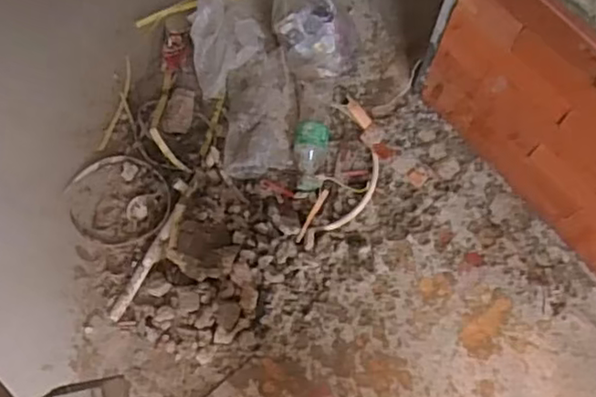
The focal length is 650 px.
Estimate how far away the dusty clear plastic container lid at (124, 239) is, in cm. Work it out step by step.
Edges: (63, 192), (172, 192)
True size ≈ 20.3 cm
Size in the image = 172 − 63 = 109 px
Distance from the camera = focal length × true size ÷ size in the image = 650 × 20.3 ÷ 109 = 121.1 cm
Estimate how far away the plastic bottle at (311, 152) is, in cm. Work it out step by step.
Edges: (315, 120), (304, 191)
True size ≈ 13.4 cm
Size in the image = √((315 − 304)² + (191 − 120)²) = 72 px
Distance from the camera = focal length × true size ÷ size in the image = 650 × 13.4 ÷ 72 = 121.0 cm
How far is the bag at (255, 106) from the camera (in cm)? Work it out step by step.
Edges: (265, 53), (257, 178)
True size ≈ 23.6 cm
Size in the image = √((265 − 257)² + (178 − 53)²) = 125 px
Distance from the camera = focal length × true size ÷ size in the image = 650 × 23.6 ÷ 125 = 122.7 cm
